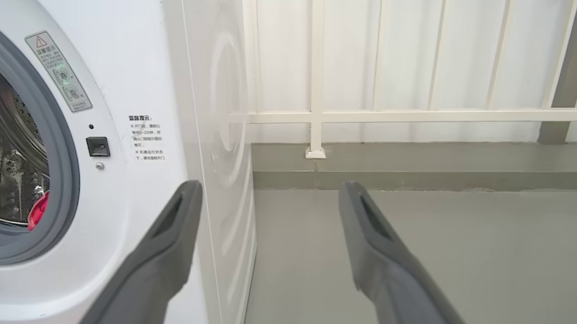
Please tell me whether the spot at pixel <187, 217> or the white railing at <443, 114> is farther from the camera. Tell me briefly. That would be the white railing at <443, 114>.
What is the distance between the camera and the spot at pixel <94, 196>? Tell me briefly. I'd estimate 15.0 inches.
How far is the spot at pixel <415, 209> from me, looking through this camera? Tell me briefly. About 45.2 inches.
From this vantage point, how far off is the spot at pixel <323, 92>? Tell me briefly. The spot at pixel <323, 92> sits about 55.0 inches away.
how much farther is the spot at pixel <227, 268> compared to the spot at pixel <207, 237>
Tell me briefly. Close to 4.9 inches.
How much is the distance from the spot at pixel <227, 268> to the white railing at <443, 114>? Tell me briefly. Around 42.3 inches.
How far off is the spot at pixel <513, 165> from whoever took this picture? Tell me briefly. Depth: 49.8 inches.
